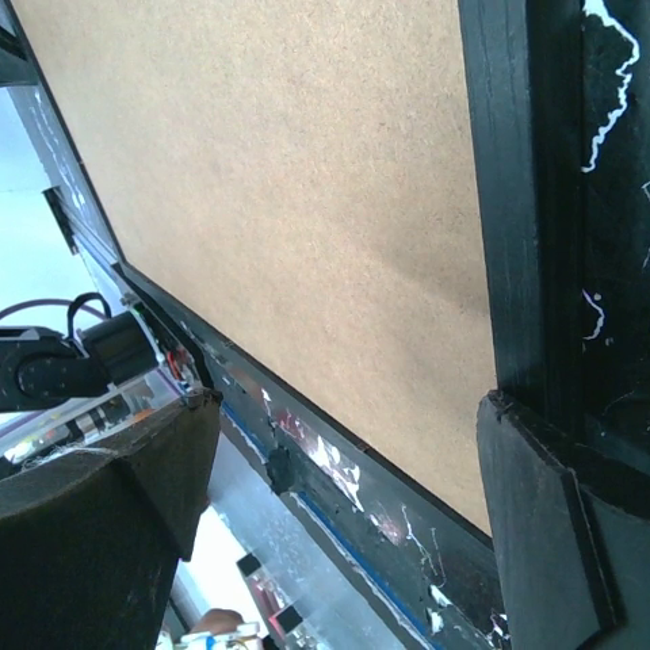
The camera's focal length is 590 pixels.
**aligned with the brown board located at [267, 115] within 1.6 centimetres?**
no

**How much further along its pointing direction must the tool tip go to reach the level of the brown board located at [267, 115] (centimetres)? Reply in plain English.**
9.2 centimetres from the fingertips.

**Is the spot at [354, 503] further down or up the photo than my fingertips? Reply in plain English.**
In the photo, the spot at [354, 503] appears further down.

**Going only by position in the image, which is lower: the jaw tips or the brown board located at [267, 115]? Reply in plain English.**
The jaw tips are lower in the image.

